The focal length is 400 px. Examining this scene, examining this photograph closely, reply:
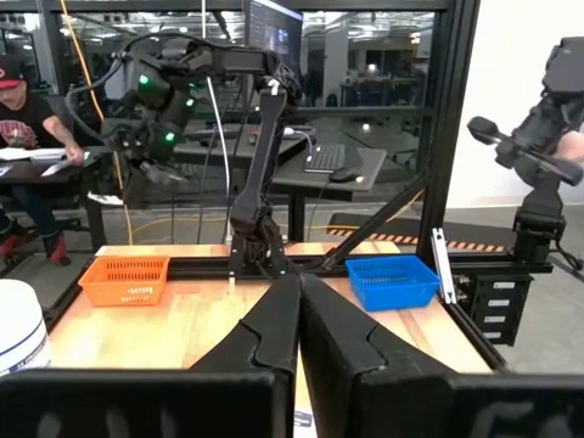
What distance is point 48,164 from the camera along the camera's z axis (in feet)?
6.246

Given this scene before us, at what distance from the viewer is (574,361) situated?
1.800 meters

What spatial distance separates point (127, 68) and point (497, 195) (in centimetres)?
350.0

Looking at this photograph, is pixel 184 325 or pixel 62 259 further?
pixel 62 259

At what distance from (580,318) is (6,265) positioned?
3.428 m

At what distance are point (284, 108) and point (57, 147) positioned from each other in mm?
2018

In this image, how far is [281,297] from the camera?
86mm

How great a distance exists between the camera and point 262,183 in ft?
2.448

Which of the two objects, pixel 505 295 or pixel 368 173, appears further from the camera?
pixel 368 173

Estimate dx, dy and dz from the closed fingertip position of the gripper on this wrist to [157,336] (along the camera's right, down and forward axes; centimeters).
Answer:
(-22.6, 17.5, 52.8)

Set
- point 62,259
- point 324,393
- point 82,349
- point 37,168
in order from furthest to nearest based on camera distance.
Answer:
point 62,259
point 37,168
point 82,349
point 324,393

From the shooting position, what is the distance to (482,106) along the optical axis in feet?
10.398

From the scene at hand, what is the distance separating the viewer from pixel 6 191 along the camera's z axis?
211.3 centimetres

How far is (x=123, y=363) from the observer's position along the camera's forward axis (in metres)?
0.575

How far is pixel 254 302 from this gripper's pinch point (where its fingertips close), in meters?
0.658

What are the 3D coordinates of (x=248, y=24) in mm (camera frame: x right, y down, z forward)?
(-118, -525, 1060)

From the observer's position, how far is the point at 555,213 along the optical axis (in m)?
0.807

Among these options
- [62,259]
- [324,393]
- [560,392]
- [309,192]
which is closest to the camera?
[560,392]

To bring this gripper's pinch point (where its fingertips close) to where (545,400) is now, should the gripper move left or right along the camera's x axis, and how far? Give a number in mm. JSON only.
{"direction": "right", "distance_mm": 21}

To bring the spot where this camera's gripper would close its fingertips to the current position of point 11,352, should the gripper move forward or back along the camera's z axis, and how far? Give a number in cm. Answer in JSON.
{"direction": "forward", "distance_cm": 23.9}

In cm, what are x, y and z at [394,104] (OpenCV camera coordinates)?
(88.4, -99.7, 349.3)

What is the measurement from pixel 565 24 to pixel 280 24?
9.099 ft

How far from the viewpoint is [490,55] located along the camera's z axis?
3039mm

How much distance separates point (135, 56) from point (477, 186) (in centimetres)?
337.8

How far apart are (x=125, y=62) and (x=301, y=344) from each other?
57.5cm

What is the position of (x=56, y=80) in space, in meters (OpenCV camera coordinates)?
(-1.743, -1.024, 2.783)
